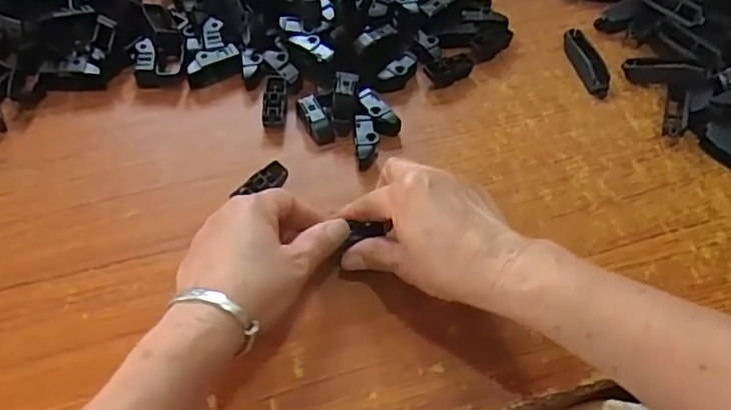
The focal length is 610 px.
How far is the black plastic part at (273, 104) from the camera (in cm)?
51.8
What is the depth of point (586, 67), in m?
0.552
